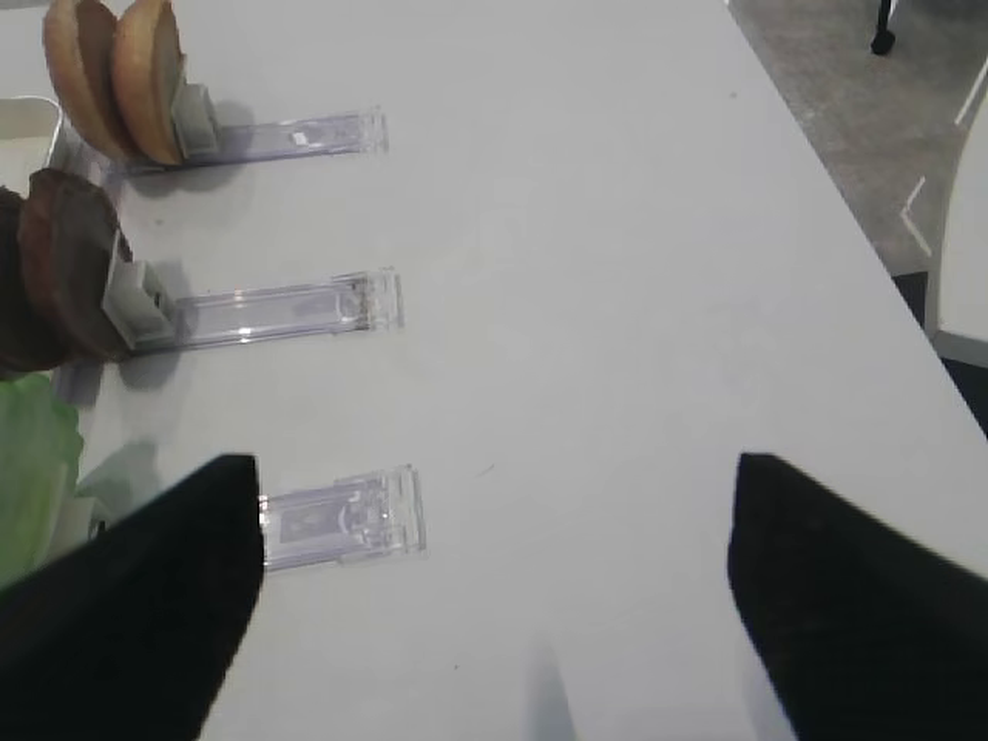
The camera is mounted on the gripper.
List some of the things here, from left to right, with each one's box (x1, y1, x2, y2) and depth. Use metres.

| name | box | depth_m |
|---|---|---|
| green toy lettuce | [0, 374, 83, 588] | 0.296 |
| white tray | [0, 97, 69, 196] | 0.501 |
| toy burger bun | [43, 0, 140, 161] | 0.404 |
| toy burger bun | [111, 0, 182, 165] | 0.420 |
| clear plastic rail | [125, 107, 387, 174] | 0.505 |
| clear plastic rail | [134, 269, 403, 355] | 0.416 |
| clear plastic rail | [259, 466, 426, 571] | 0.339 |

